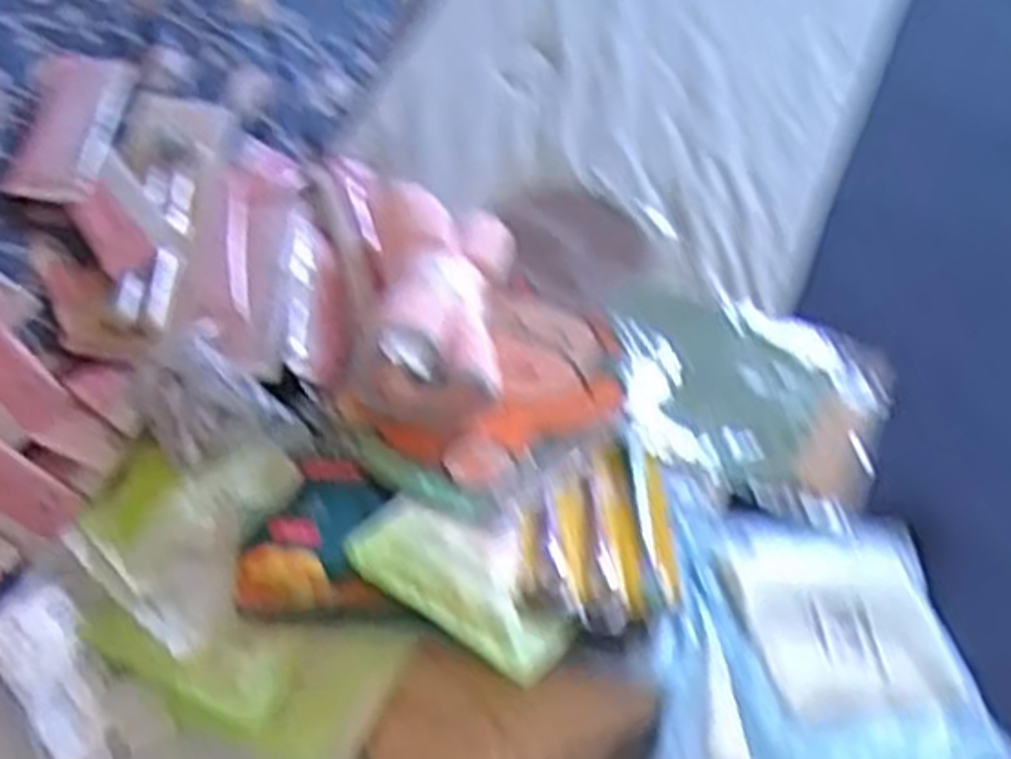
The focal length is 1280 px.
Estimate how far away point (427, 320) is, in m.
0.88
